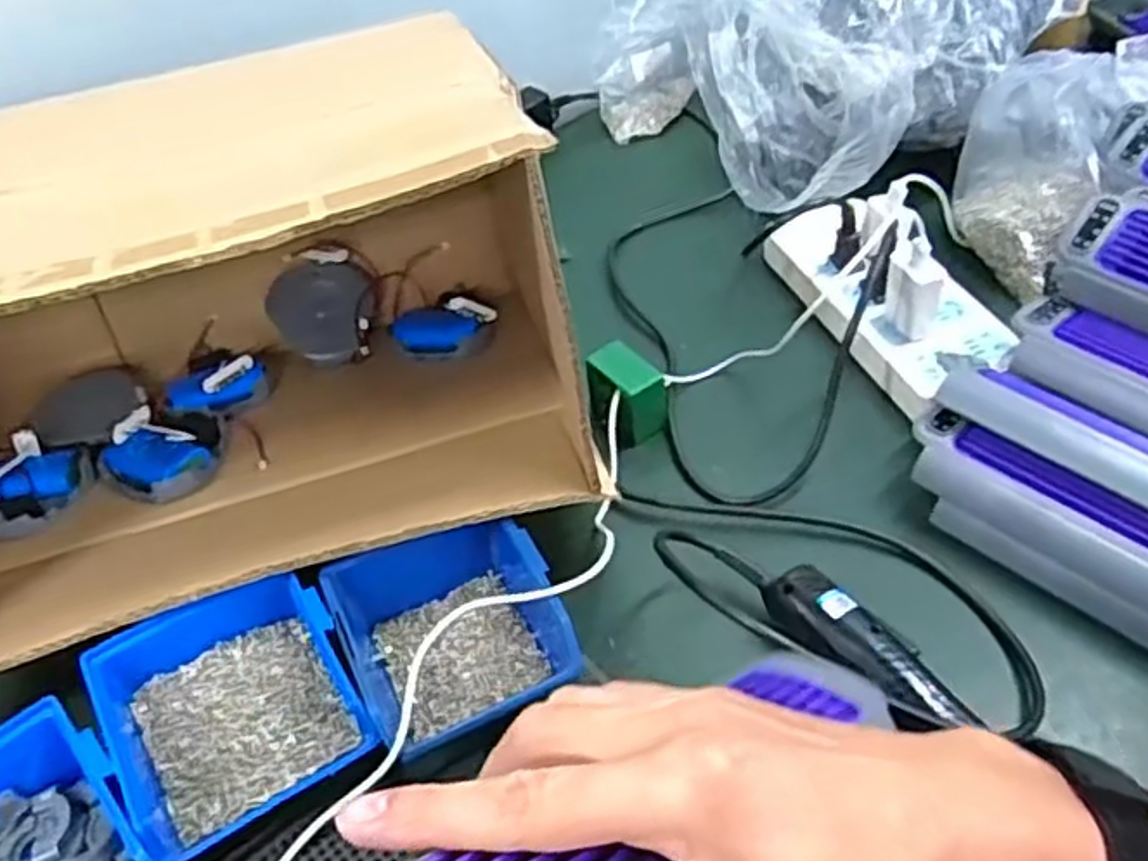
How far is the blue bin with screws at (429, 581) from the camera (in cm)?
54.8
